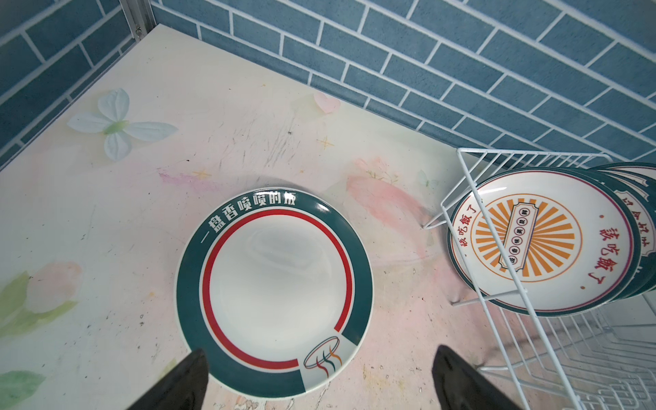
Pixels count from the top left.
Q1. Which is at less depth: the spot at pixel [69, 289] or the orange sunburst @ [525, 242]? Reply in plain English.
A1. Of the spot at pixel [69, 289] and the orange sunburst @ [525, 242], the lower depth value goes to the spot at pixel [69, 289].

